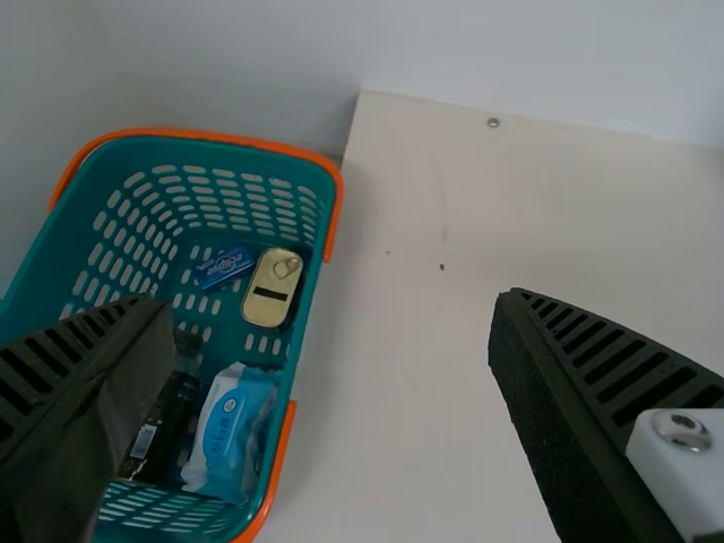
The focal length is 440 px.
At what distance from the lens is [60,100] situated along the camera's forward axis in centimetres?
49.3

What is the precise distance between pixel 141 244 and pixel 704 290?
2.079 ft

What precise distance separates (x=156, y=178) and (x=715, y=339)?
24.68 inches

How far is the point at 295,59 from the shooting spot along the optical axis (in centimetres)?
52.9

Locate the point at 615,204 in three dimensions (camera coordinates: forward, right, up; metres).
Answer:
(0.505, 0.293, 0.069)

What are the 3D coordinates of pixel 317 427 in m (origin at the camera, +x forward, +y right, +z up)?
(0.398, -0.040, -0.147)

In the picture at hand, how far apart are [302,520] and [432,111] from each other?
0.466 meters

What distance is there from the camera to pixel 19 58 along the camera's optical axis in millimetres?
437

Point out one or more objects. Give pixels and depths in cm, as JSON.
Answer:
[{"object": "blue-and-white packet", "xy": [233, 433], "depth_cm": 45.8}, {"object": "gold-topped can", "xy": [274, 289], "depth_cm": 54.5}, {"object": "small blue pack", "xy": [226, 267], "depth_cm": 58.1}, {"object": "basket", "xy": [296, 330], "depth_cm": 36.8}, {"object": "bottle", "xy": [165, 423], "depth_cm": 47.2}]

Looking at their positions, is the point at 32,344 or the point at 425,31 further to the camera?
the point at 425,31

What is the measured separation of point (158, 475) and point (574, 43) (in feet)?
2.063

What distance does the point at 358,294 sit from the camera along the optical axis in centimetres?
45.0

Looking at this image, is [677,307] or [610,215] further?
[610,215]

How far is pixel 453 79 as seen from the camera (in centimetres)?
51.7

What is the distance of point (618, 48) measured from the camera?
0.446 m

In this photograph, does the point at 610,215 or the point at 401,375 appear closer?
the point at 401,375

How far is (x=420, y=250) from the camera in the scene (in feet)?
1.548

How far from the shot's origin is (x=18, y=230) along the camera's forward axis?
477mm
